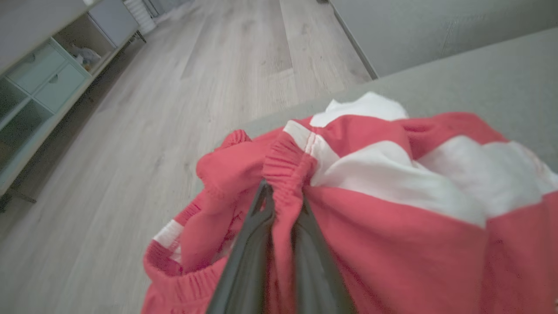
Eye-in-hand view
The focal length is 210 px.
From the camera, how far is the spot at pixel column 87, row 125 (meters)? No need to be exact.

1.44 meters

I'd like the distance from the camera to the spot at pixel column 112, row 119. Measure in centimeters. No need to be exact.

136 centimeters

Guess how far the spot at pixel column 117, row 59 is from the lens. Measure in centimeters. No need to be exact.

219 centimeters

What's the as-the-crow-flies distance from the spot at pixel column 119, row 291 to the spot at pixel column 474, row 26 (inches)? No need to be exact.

43 inches

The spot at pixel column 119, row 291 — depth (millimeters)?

639 millimeters

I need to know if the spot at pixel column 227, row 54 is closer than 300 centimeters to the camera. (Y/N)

Y

